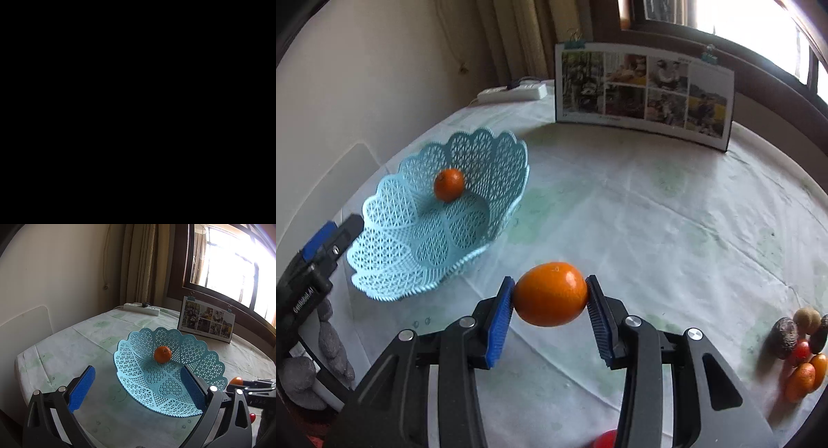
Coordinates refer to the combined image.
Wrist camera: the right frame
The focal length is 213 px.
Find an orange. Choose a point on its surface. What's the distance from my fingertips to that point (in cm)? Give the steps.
Where the fingertips would meet: at (552, 286), depth: about 12.9 cm
Orange: at (550, 294), depth: about 9.7 cm
Forward = object depth - fingertip depth = 9.7 - 12.9 = -3.2 cm
Right of the fingertips: about -0.1 cm
Down from the fingertips: about -0.5 cm
Total distance = sqrt(forward^2 + right^2 + down^2) = sqrt((-3.2)^2 + (-0.1)^2 + (-0.5)^2) = 3.2 cm
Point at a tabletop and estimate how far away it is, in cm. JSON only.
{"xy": [655, 214], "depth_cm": 18.8}
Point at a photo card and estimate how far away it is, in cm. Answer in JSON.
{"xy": [646, 93], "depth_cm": 24.8}
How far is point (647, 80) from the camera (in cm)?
23.5
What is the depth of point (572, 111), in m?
0.308
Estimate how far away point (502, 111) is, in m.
0.402
